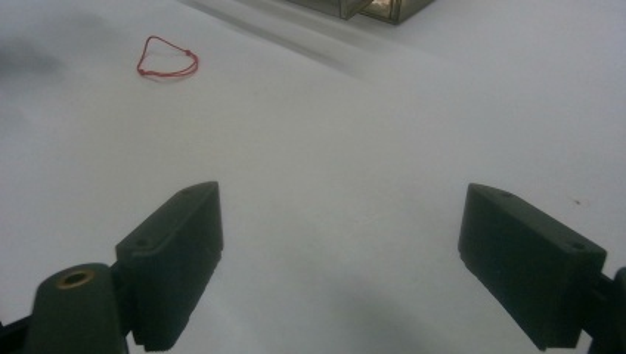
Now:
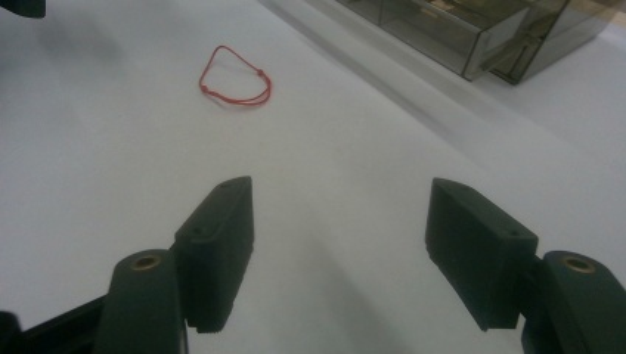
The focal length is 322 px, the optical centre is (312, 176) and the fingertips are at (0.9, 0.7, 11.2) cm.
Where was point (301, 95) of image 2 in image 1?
[224, 62]
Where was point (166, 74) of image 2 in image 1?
[106, 67]
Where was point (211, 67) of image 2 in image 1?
[145, 55]
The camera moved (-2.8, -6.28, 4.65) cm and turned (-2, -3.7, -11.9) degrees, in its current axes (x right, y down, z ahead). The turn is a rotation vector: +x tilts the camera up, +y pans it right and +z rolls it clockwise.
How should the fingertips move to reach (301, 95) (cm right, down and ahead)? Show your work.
Match in image 1: (224, 62)
Lens distortion: small
Without the rotation = (224, 62) rotated by (2, 3.7, 11.9) degrees = (271, 37)
Disparity in y = 37 - 95 = -58 px
Pixels from centre = 37 - 176 = -139 px
Depth = (focal length * move down - pixels from centre * move ahead) / disparity = (322 * (-6.28) - (-139) * 4.65) / (-58) = (-2022.16 - (-646.35)) / (-58) = -1375.81 / (-58) = 23.7 cm
Right of the camera = (x - centre x) * depth / focal length = (301 - 312) * 23.7 / 322 = -0.8 cm
Down from the camera = (y - centre y) * depth / focal length = (95 - 176) * 23.7 / 322 = -6.0 cm
From the fingertips = (right, down, depth) - fingertips = (-0.8, -6.0, 23.7) - (0.9, 0.7, 11.2) = (-1.7, -6.7, 12.5) cm
Between the fingers? no
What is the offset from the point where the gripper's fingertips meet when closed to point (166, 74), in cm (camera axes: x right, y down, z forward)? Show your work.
Match in image 1: (106, 67)
Lens distortion: small
Without the rotation = (106, 67) rotated by (2, 3.7, 11.9) degrees = (158, 21)
Disparity in y = 21 - 74 = -53 px
Pixels from centre = 21 - 176 = -155 px
Depth = (focal length * move down - pixels from centre * move ahead) / disparity = (322 * (-6.28) - (-155) * 4.65) / (-53) = (-2022.16 - (-720.75)) / (-53) = -1301.41 / (-53) = 24.6 cm
Right of the camera ~ -11.2 cm
Down from the camera ~ -7.9 cm
From the fingertips = (right, down, depth) - fingertips = (-11.2, -7.9, 24.6) - (0.9, 0.7, 11.2) = (-12.1, -8.6, 13.4) cm
Between the fingers? no
